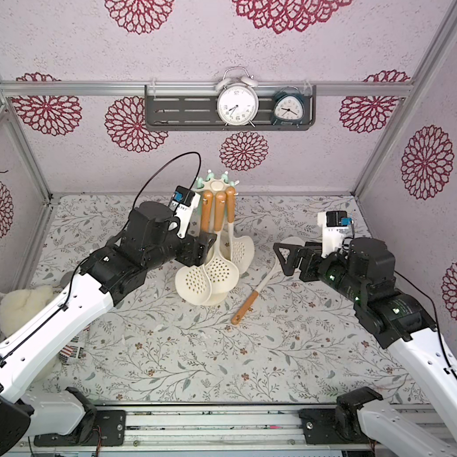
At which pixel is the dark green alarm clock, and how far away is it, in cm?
(289, 108), 91.5 cm
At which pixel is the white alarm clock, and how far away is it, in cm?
(238, 101), 88.9 cm
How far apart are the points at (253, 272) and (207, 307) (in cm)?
19.1
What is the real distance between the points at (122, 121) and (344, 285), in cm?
80.4
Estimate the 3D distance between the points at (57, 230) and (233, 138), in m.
0.679
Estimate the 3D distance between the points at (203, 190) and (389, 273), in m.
0.364
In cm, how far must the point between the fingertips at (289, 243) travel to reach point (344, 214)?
14.2
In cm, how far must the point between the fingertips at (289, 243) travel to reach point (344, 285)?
16.8
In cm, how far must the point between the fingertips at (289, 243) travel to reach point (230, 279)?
21.8
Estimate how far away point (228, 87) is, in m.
0.891
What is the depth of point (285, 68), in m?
0.921
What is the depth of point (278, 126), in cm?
92.7
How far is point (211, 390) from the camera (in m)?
0.810
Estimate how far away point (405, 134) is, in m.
1.025
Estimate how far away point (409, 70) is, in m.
0.926
